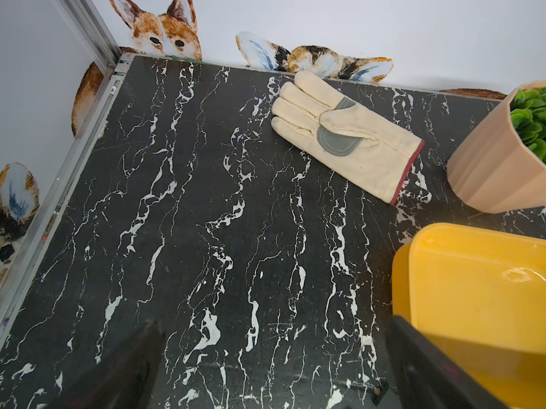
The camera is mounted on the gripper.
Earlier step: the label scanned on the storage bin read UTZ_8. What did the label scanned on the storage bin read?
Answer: The label scanned on the storage bin read UTZ_8.
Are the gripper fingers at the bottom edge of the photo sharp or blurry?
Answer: The gripper fingers look dark and blurry.
Which has the larger depth value, the surface at [251, 366] or the cream work glove located at [346, 134]? Reply in plain English.
Answer: The cream work glove located at [346, 134] is farther.
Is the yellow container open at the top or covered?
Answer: Open at the top
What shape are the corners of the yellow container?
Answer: Rounded
